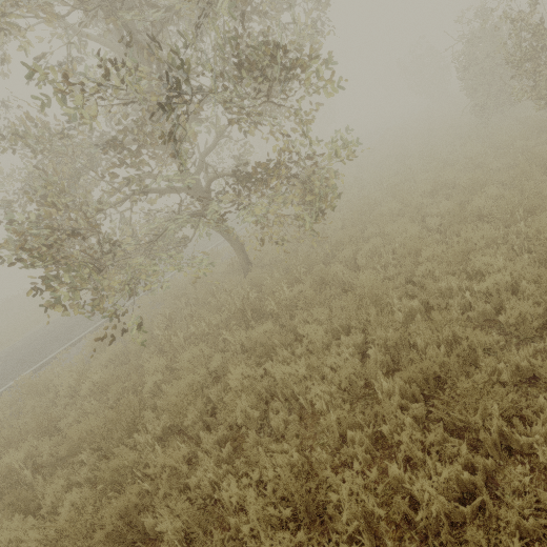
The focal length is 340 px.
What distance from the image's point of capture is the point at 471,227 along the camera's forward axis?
672 centimetres

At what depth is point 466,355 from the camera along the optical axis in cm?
404

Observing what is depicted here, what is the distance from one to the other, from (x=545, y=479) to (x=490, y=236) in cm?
448

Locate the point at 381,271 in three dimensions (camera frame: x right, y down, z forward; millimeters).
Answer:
(2256, -27, 6873)

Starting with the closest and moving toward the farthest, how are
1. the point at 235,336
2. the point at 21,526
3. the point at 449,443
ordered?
the point at 449,443
the point at 21,526
the point at 235,336

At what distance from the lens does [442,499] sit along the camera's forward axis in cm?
261

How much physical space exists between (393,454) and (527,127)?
12.2 meters

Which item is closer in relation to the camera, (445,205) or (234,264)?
(445,205)

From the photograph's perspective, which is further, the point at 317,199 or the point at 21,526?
the point at 317,199

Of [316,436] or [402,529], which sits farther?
[316,436]

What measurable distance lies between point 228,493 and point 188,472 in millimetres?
914

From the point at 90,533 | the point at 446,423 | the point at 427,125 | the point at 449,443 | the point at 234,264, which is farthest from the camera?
the point at 427,125

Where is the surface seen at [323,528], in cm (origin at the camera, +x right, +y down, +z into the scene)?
(50, 254, 323)

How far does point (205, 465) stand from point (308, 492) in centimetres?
159

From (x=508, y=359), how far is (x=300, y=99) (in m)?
4.55

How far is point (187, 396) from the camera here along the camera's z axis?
5.53 meters

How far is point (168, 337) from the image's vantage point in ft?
25.2

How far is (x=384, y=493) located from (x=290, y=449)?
3.74 feet

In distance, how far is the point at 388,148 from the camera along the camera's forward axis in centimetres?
2003

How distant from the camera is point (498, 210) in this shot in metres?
6.85

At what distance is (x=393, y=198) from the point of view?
34.5ft
